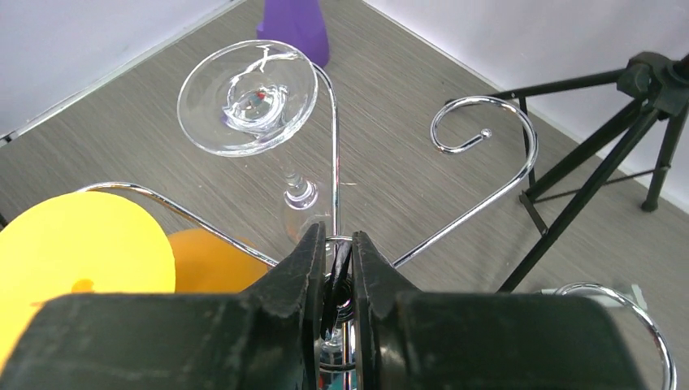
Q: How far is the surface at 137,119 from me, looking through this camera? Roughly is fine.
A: ~57cm.
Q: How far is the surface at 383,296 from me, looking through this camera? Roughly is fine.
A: ~8cm.
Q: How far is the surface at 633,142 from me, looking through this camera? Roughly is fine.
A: ~31cm.
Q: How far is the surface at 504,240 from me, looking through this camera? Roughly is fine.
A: ~51cm.
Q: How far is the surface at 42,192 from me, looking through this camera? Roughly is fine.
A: ~51cm.
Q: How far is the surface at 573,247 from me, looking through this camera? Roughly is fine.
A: ~51cm.
